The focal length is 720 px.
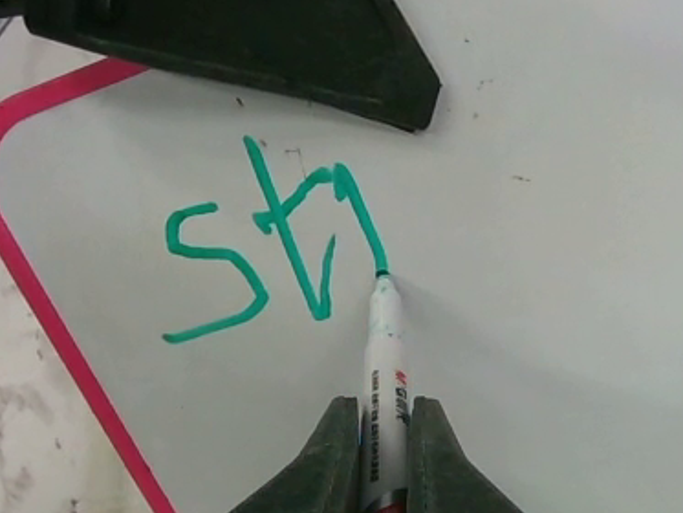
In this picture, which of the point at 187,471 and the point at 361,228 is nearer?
the point at 361,228

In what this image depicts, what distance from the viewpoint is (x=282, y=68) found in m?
0.167

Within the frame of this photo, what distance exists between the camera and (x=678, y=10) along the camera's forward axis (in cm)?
16.2

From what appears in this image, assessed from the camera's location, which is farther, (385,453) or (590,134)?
(590,134)

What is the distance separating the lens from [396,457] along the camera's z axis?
0.116 meters

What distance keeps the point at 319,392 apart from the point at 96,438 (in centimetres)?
22.7

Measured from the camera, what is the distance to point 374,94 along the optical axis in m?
0.170

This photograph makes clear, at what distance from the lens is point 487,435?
0.660 ft

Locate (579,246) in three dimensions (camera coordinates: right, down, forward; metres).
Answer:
(0.062, -0.003, 0.182)

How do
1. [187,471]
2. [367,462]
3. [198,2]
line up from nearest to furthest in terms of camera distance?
[367,462], [198,2], [187,471]

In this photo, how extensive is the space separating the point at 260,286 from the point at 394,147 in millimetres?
51

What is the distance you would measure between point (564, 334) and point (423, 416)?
0.080 metres

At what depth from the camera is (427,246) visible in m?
0.186

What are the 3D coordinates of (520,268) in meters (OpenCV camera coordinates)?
(0.047, 0.003, 0.185)

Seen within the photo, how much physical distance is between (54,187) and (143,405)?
0.210 feet

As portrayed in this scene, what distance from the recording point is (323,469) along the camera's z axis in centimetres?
10.2

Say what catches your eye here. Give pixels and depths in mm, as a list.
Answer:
- slim green-tipped marker (379, 365): 147 mm

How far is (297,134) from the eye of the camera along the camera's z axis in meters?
0.182
